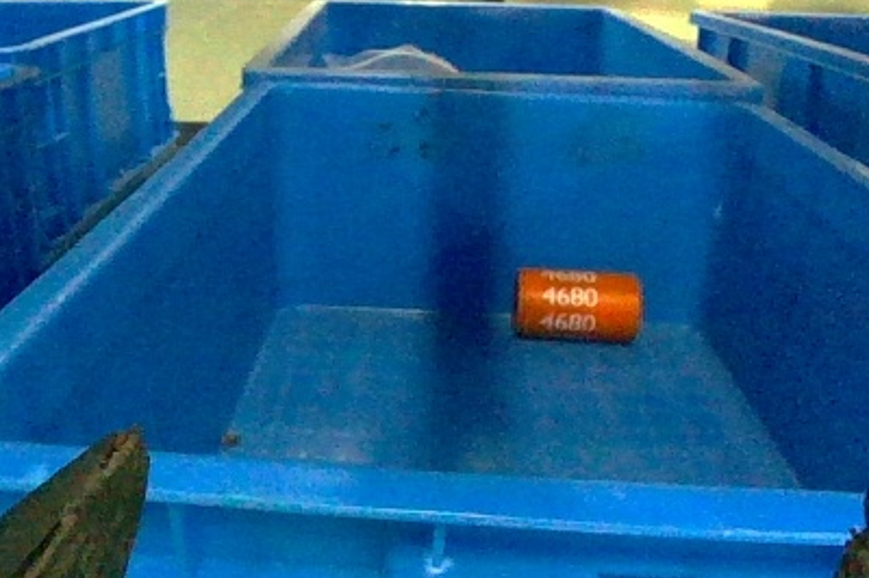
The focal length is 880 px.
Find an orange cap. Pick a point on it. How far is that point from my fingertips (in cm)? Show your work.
Where the fingertips would meet: pixel (469, 461), depth ≈ 10.1 cm
Orange cap: pixel (576, 300), depth ≈ 56.1 cm
Ahead = object depth - fingertip depth = 56.1 - 10.1 = 46.0 cm
Right of the fingertips ≈ 10.9 cm
Down from the fingertips ≈ 0.1 cm
Straight-line distance = sqrt(ahead^2 + right^2 + down^2) = sqrt(46.0^2 + 10.9^2 + 0.1^2) = 47.3 cm
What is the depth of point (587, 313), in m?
0.56
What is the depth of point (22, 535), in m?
0.08
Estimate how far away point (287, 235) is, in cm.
58.7
